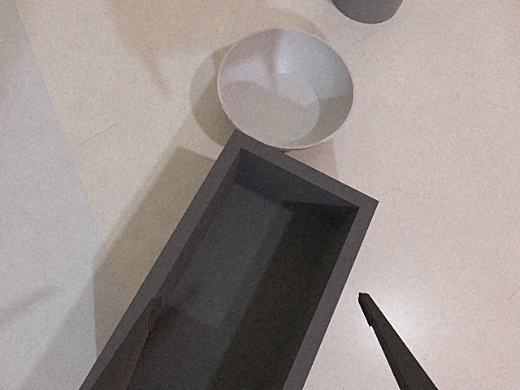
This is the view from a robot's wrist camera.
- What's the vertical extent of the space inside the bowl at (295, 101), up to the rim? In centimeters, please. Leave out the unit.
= 2.8
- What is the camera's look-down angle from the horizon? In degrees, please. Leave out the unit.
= 72
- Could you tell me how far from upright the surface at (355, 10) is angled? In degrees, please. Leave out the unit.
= 0
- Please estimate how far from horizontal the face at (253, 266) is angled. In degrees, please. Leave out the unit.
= 0
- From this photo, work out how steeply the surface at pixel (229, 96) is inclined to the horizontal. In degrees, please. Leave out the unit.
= 56
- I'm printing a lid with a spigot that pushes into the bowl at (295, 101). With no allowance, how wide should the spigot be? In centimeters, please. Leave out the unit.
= 9.5
